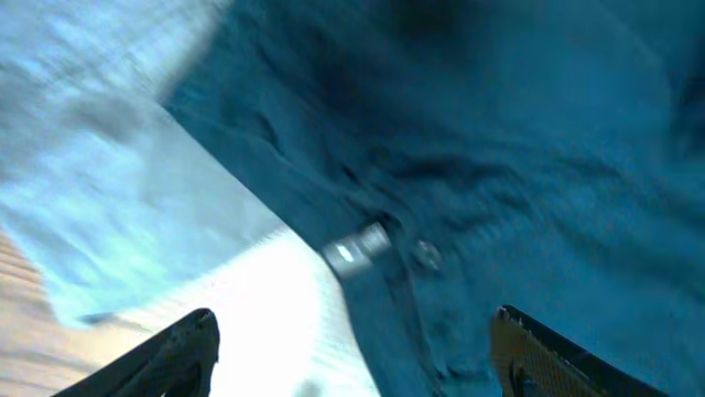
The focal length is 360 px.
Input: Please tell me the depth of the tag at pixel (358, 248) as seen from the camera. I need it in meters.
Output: Approximately 0.288 m
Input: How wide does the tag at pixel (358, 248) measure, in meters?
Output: Approximately 0.030 m
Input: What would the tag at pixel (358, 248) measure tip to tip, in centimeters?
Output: Approximately 5.1 cm
